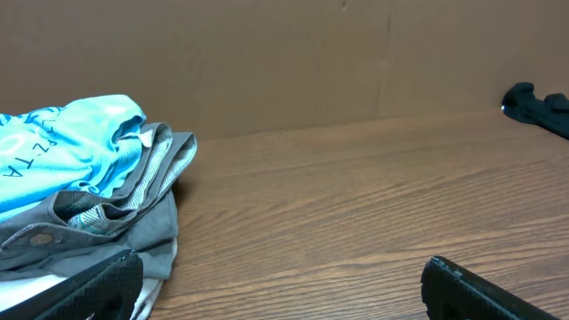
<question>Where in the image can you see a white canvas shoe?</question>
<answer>No white canvas shoe in view, so I can't say.</answer>
